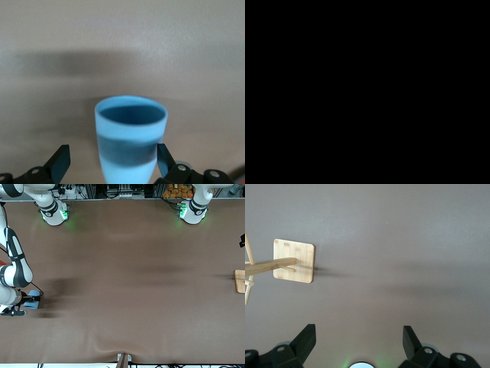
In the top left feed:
the cup @ (128, 143) alignment move from the tool axis (mm):
right: 16, up: 13
